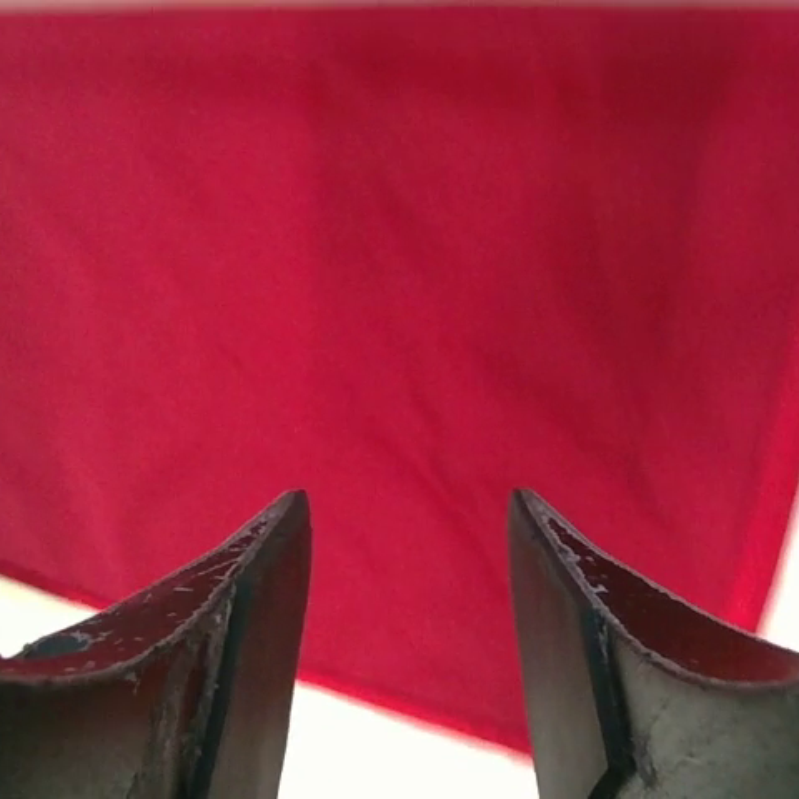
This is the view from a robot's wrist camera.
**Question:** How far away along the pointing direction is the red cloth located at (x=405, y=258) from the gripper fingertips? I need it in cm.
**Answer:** Approximately 8.2 centimetres

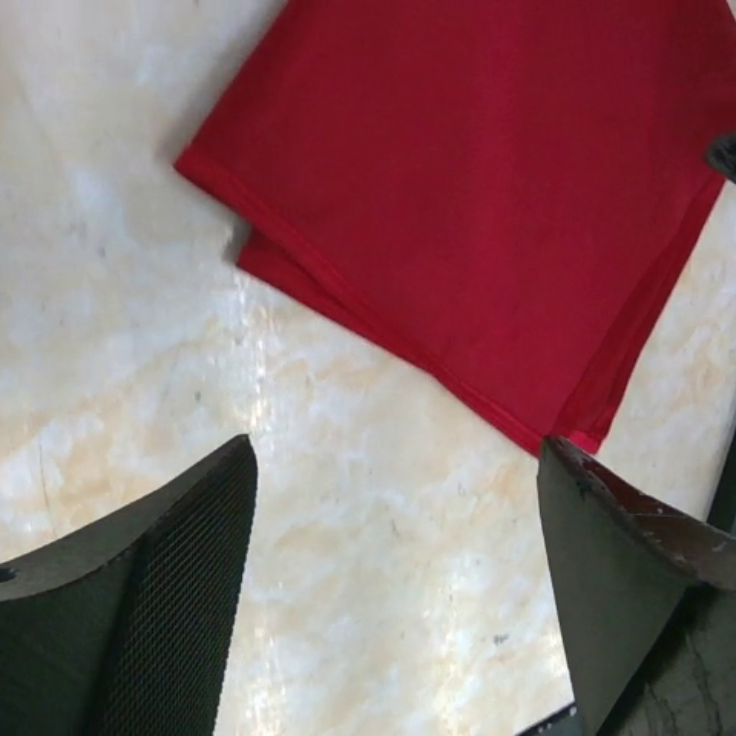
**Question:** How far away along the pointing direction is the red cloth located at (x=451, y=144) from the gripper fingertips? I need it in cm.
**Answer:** Approximately 15.4 centimetres

